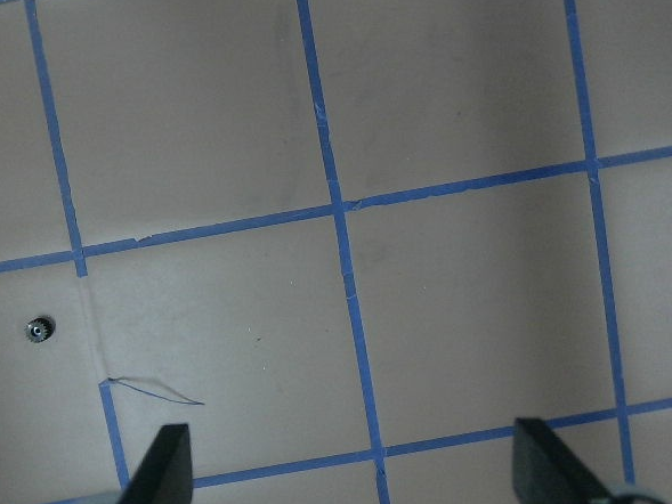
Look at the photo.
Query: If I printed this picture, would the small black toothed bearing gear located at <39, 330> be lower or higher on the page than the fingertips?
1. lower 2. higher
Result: 2. higher
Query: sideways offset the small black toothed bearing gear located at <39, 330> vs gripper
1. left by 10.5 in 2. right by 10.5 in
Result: 1. left by 10.5 in
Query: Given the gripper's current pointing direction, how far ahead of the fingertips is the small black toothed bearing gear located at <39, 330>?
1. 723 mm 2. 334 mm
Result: 2. 334 mm
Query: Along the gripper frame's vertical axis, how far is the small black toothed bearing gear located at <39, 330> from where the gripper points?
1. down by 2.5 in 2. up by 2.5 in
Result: 1. down by 2.5 in
